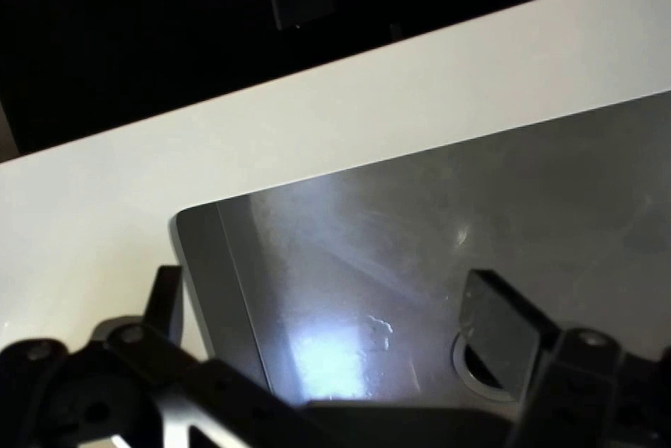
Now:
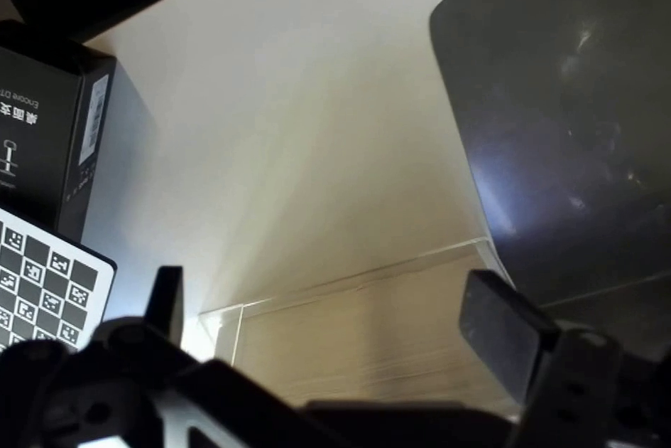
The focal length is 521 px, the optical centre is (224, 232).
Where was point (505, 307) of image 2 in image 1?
on the gripper
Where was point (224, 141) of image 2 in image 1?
[22, 279]
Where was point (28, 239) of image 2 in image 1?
out of view
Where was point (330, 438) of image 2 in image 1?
on the gripper
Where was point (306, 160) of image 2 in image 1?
[82, 307]
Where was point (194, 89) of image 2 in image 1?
[3, 235]
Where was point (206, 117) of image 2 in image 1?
[10, 258]
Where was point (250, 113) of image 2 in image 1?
[42, 261]
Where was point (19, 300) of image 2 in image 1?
out of view
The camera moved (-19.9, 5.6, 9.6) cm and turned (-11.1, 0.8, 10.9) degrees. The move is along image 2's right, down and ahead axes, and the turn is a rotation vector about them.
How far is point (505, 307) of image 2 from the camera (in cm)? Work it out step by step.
In image 1: it moves with the camera, so can't triangulate
Depth ≈ 13.6 cm
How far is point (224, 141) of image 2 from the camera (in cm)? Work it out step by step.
In image 1: (22, 279)
Lens distortion: small
Without the rotation = (22, 279) rotated by (11.1, -0.8, -10.9) degrees = (18, 217)
Disparity in x = 18 − 224 = -206 px
Pixels from centre = 18 − 224 = -206 px
Depth = (focal length × move right − pixels from centre × move ahead) ÷ disparity = (521 × (-19.9) − (-206) × 9.6) ÷ (-206) = (-10367.9 − (-1977.6)) ÷ (-206) = -8390.3 ÷ (-206) = 40.7 cm
